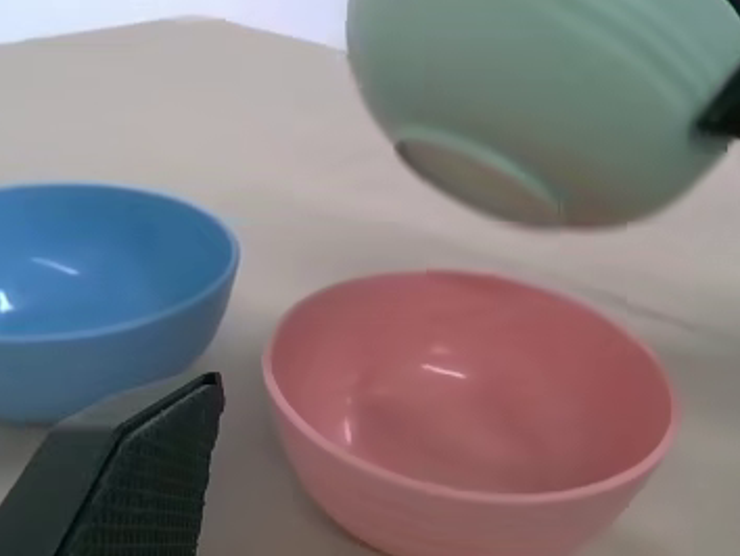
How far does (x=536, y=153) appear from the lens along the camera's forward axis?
0.696ft

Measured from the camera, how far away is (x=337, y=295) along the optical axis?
0.305 metres

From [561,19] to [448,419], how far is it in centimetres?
15.7

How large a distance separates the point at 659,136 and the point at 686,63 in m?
0.019

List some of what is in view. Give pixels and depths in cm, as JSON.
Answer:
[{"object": "blue bowl", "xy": [40, 291], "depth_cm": 35.5}, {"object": "pink bowl", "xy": [469, 412], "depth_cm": 30.4}]

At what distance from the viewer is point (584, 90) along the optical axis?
19.9 cm

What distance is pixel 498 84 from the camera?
0.204 metres

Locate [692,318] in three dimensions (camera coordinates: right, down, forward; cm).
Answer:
(16.5, 2.1, 40.9)

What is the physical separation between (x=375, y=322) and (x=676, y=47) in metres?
0.158

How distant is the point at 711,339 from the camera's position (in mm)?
388

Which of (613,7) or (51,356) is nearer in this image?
(613,7)

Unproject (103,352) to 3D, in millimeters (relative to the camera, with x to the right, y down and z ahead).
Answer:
(-86, 24, 271)

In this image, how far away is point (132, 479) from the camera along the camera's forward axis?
75mm

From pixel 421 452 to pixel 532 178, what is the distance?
0.111 m

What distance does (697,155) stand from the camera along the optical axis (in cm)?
21.8

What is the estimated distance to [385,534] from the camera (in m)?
0.230
